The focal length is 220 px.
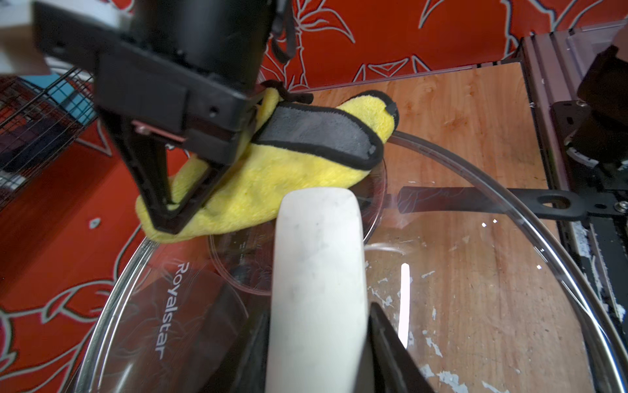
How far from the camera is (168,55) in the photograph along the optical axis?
0.271ft

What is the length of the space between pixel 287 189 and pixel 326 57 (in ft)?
2.085

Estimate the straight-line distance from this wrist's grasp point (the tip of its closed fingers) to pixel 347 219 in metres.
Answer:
0.041

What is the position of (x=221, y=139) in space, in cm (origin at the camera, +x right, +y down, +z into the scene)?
(-3.8, -1.8, 8.6)

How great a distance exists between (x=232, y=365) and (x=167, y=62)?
9.3 centimetres

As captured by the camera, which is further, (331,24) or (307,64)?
(307,64)

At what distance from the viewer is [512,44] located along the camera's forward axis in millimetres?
502

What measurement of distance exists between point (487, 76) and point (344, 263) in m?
0.566

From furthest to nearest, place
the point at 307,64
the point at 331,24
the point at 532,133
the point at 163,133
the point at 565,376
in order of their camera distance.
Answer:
the point at 307,64, the point at 331,24, the point at 532,133, the point at 565,376, the point at 163,133

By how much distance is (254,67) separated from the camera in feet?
0.320

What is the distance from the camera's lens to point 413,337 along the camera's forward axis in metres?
0.276

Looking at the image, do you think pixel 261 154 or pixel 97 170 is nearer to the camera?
pixel 261 154

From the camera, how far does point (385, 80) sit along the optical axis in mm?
598

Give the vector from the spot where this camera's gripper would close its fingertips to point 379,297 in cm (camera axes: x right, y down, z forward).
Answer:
(8.8, 9.2, 21.7)

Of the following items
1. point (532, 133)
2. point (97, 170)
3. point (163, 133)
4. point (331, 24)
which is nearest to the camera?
point (163, 133)

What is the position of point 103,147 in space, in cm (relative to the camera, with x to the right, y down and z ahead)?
(-42.8, -7.8, 43.8)

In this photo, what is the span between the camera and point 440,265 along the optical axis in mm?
309

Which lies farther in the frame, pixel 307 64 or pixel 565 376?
pixel 307 64

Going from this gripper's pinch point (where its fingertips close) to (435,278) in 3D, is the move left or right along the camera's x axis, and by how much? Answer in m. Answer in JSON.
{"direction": "right", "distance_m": 0.162}

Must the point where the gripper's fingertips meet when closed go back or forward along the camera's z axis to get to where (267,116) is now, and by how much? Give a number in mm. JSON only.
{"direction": "forward", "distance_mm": 21}

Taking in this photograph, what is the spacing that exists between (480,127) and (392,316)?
0.346 metres

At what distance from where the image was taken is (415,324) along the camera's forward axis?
28.3 cm

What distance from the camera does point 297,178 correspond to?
12.3 cm

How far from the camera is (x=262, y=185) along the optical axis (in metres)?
0.126

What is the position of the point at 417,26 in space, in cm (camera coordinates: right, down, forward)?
(24.1, -36.9, 53.1)

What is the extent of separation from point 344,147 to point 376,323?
0.261ft

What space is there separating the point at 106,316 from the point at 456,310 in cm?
35.2
